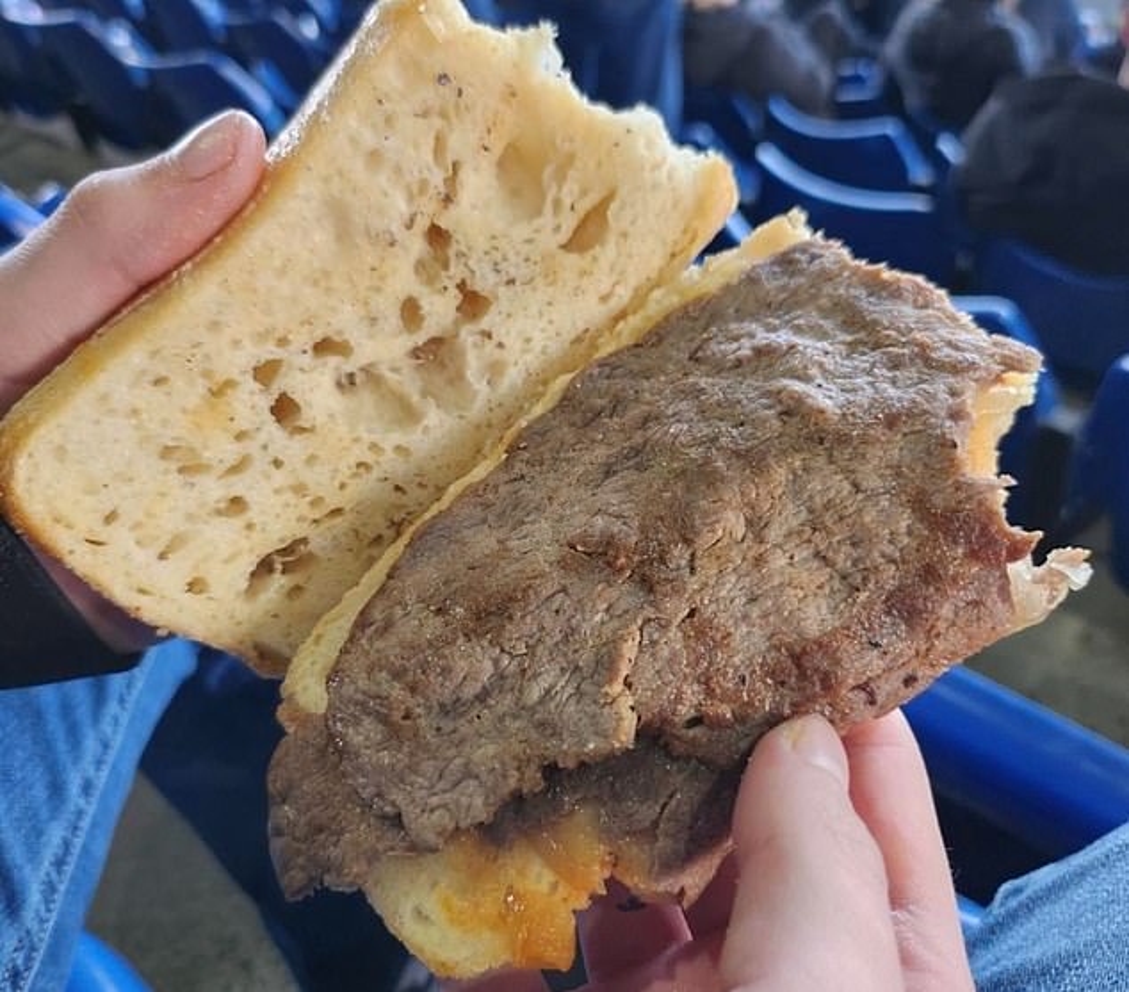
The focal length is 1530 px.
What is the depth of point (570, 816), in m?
1.365
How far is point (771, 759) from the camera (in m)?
1.303
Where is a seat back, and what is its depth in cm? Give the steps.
Pixel: (859, 216)
Edges: (761, 173), (953, 257)
Span in the image = √((953 − 761)² + (257 − 173)²) = 210 px
Real span ≈ 43.0 cm
Distance from the camera = focal length × real span / span in the image = 1530 × 43.0 / 210 = 313.3 cm
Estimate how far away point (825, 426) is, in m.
1.374
